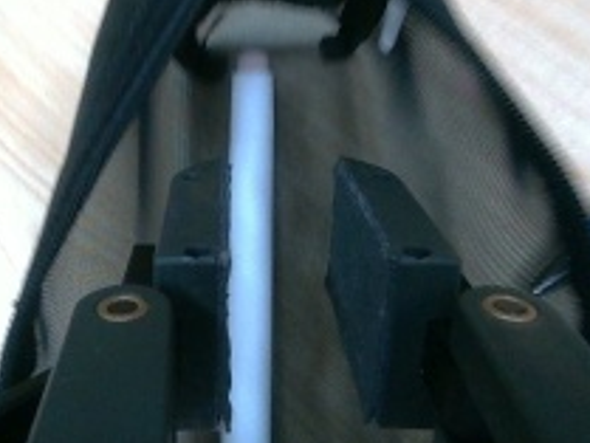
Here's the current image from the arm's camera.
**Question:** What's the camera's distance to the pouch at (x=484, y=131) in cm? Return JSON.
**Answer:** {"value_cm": 18.7}

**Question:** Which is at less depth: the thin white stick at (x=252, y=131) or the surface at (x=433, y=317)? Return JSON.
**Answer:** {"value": "surface at (x=433, y=317)"}

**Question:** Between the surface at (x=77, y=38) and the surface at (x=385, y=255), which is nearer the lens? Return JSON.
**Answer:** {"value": "surface at (x=385, y=255)"}

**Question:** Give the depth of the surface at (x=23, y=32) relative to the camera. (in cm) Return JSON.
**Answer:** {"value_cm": 19.4}

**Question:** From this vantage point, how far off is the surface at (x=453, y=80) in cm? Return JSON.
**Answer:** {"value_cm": 19.0}

